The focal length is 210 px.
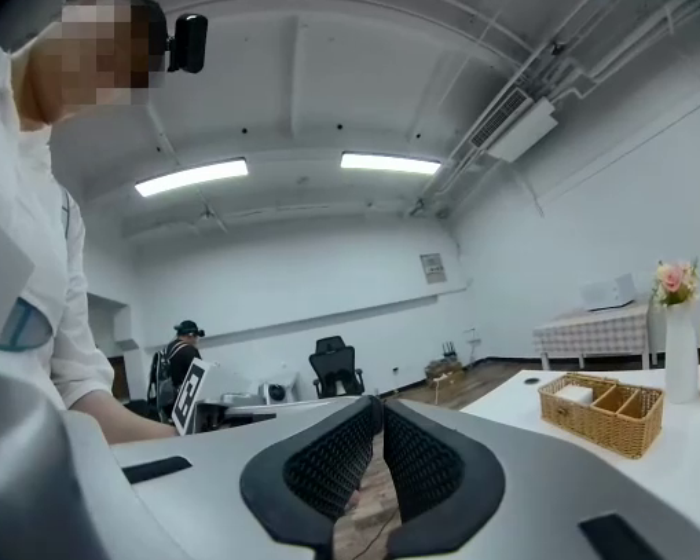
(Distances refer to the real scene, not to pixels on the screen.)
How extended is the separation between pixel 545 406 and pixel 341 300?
2746mm

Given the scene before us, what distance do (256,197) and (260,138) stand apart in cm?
93.6

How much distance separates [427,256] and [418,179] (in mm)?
1305

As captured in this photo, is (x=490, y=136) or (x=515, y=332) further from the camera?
(x=515, y=332)

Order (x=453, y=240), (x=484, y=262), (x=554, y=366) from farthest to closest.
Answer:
(x=453, y=240), (x=484, y=262), (x=554, y=366)

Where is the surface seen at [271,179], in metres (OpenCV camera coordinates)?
(-1.060, -1.338, 2.618)

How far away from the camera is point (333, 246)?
10.549 feet

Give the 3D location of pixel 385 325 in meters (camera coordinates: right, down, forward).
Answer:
(0.537, 0.690, 3.057)

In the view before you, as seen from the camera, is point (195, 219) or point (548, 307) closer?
point (548, 307)

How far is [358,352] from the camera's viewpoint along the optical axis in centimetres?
288.2

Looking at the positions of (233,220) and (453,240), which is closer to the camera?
(233,220)

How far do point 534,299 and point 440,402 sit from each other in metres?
1.896

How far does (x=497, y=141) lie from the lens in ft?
5.974

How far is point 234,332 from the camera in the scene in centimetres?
265.2

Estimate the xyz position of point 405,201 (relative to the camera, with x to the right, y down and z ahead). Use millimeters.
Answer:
(894, -1325, 3299)

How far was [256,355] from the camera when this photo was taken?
8.695ft

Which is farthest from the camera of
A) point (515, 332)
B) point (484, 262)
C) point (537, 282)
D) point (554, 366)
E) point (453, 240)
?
point (453, 240)

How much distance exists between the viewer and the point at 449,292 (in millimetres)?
3374

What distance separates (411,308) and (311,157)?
2.556m

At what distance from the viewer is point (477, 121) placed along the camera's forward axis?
165.8cm

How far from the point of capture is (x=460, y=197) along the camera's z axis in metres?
3.253

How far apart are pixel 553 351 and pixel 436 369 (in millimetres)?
1812

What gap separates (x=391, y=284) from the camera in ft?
10.559
